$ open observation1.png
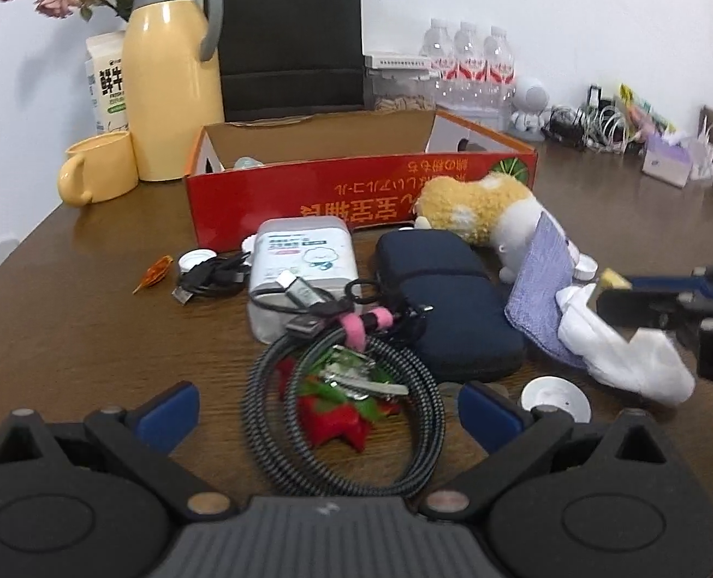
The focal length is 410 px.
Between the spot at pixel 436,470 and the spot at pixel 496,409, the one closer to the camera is the spot at pixel 496,409.
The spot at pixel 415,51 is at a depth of 69.4 cm.
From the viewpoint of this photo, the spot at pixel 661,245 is 36.6 cm away.
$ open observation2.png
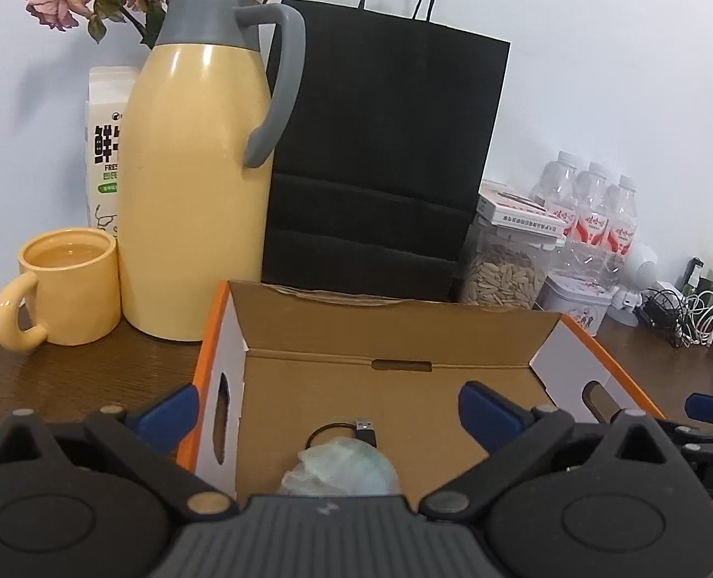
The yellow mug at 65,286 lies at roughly 27.0 cm from the camera.
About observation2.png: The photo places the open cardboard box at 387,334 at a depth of 35.6 cm.
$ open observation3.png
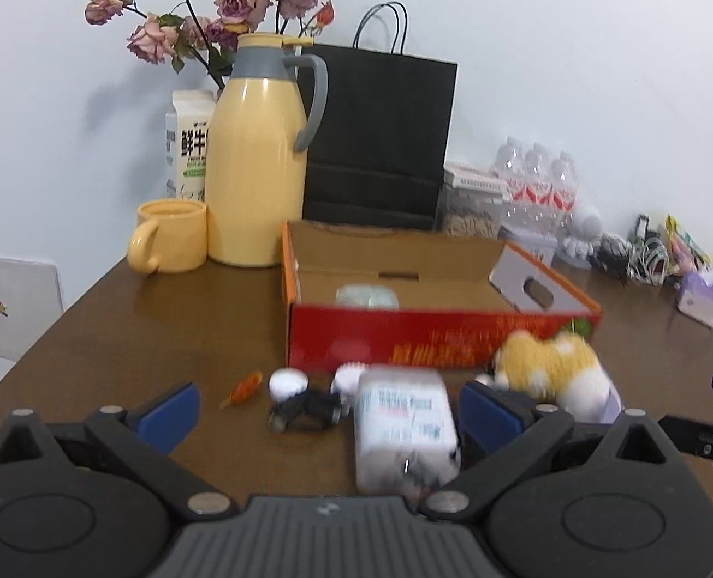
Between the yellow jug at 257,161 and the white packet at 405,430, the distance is 38.1 cm.
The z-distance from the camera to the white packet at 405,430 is 24.1 cm.
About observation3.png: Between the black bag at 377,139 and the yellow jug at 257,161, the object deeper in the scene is the black bag.
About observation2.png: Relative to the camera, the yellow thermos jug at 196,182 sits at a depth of 28.4 cm.
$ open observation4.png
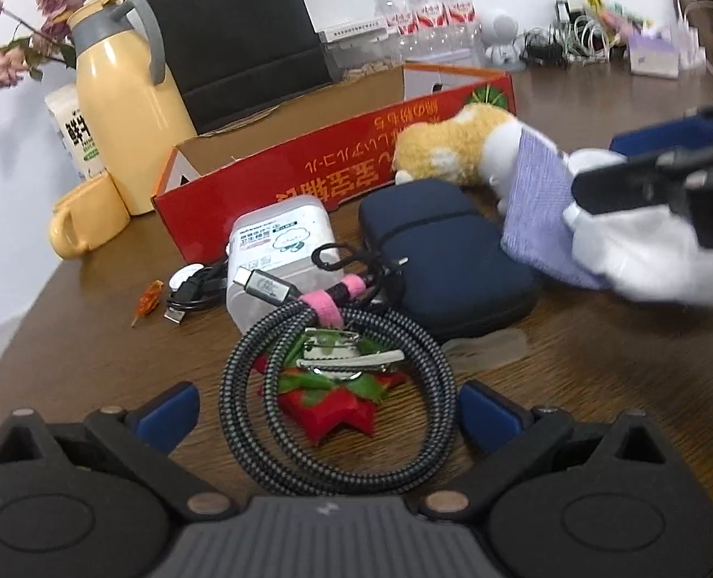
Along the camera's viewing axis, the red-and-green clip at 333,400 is 15.1 cm out.
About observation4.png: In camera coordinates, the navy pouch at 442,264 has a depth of 19.2 cm.
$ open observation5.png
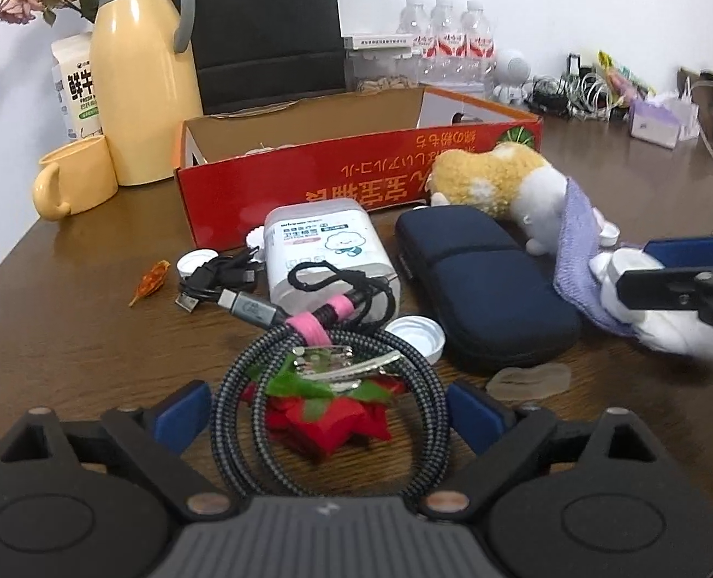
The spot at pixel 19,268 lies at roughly 30.9 cm from the camera.
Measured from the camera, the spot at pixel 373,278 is 19.4 cm away.
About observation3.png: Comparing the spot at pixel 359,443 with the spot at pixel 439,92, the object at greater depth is the spot at pixel 439,92.
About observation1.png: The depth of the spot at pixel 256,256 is 24.5 cm.
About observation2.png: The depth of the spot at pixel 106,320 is 31.4 cm.
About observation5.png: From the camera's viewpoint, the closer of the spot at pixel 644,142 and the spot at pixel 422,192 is the spot at pixel 422,192.
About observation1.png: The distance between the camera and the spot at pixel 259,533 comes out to 5.2 cm.
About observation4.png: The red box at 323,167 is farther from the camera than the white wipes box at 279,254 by 9.6 cm.
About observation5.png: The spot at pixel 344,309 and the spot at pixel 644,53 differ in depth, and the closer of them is the spot at pixel 344,309.
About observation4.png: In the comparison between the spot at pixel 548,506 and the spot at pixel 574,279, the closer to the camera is the spot at pixel 548,506.
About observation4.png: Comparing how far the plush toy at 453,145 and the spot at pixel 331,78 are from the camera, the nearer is the plush toy at 453,145.
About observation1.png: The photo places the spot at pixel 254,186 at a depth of 30.4 cm.
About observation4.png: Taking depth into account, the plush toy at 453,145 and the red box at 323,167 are 10.2 cm apart.
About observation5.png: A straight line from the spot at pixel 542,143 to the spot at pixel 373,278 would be 48.5 cm long.
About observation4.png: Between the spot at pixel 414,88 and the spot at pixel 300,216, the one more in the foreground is the spot at pixel 300,216.
